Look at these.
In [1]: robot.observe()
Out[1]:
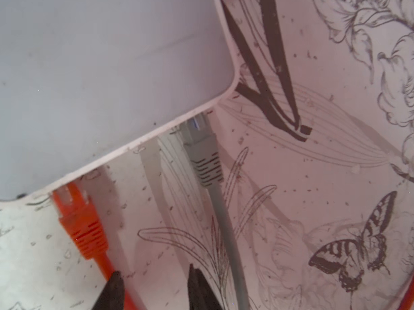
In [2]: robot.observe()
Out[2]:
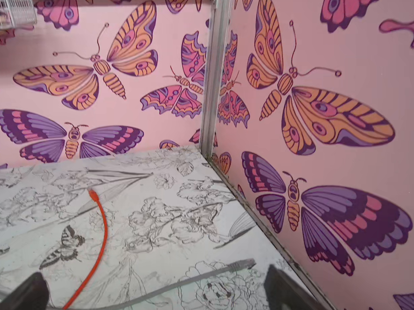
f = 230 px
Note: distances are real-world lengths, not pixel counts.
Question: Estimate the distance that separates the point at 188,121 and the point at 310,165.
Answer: 381 millimetres

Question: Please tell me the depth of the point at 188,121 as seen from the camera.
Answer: 705 millimetres

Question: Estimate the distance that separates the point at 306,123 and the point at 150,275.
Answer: 340 millimetres

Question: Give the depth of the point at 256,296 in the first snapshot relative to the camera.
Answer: 151 millimetres

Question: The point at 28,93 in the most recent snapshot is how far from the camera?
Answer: 482 millimetres

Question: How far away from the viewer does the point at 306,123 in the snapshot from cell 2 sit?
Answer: 416 millimetres

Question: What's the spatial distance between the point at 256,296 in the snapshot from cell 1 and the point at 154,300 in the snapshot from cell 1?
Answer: 67 millimetres

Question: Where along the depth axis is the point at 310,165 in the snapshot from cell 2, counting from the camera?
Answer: 419 millimetres

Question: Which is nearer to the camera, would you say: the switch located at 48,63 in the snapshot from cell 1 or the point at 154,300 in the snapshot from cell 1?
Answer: the switch located at 48,63 in the snapshot from cell 1

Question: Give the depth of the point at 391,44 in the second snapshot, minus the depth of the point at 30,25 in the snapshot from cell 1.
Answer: 242 millimetres

